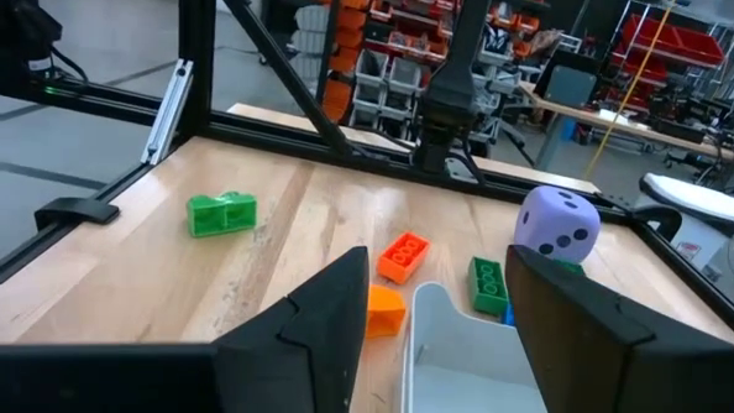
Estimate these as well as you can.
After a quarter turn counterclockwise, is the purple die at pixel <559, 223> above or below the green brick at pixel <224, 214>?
above

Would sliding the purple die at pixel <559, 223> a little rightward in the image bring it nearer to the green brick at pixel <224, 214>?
no

